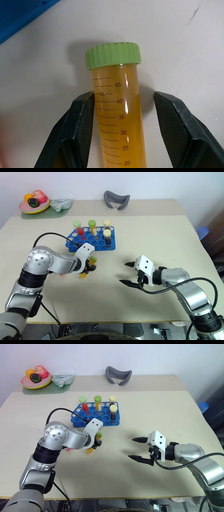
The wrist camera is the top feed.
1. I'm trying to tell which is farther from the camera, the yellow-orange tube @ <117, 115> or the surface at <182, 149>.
The yellow-orange tube @ <117, 115>
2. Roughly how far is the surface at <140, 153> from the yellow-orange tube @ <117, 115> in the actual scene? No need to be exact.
3 centimeters
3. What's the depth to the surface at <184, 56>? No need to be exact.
11 centimeters
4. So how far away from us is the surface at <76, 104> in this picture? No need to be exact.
8 centimeters
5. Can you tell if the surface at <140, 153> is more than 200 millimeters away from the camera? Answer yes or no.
No
